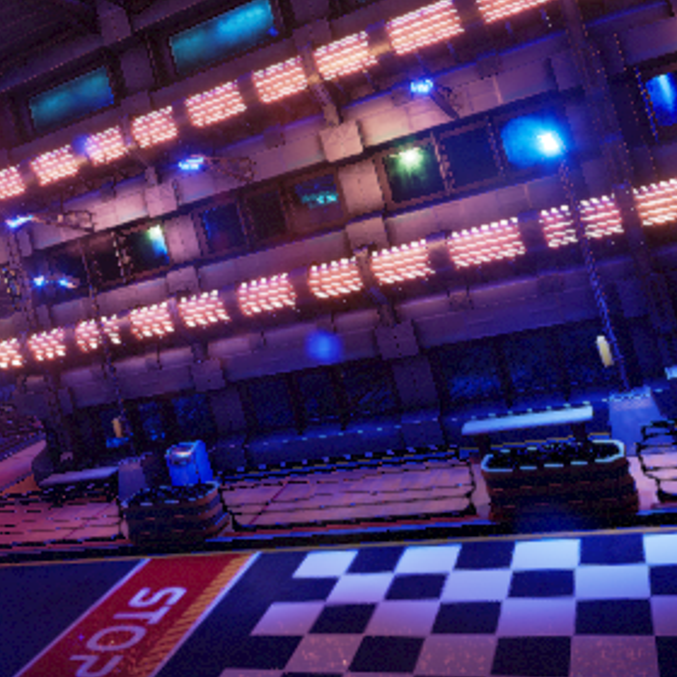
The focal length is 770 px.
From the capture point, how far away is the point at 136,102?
18.9m

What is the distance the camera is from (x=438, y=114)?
1703 centimetres

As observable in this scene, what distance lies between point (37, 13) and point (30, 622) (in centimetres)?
1387

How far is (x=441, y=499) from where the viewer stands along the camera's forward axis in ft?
49.0

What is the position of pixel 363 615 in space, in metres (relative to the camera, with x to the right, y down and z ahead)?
(0.23, 4.01, 12.51)

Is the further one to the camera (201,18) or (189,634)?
(201,18)

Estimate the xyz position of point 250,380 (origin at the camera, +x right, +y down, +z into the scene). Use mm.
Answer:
(-2419, 1002, 20389)

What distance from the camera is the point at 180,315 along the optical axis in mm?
18950

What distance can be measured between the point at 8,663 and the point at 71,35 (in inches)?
582

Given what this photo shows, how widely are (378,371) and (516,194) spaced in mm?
5333

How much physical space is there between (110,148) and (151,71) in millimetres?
2438

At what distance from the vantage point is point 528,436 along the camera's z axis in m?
18.1

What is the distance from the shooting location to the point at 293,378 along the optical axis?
20009mm

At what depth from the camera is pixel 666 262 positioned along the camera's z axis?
16617 mm

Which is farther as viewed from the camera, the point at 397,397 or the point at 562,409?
the point at 397,397

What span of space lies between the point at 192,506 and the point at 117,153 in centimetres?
889

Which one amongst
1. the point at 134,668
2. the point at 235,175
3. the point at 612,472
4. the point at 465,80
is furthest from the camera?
the point at 235,175

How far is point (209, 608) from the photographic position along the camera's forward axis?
13714 mm

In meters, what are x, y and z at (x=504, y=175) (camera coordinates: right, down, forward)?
(3.37, -3.58, 17.10)

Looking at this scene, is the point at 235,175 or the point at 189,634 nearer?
the point at 189,634

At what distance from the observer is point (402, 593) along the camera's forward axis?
1295 cm

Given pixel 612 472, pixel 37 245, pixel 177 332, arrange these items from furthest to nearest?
pixel 37 245
pixel 177 332
pixel 612 472

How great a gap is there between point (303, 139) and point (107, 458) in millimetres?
10788
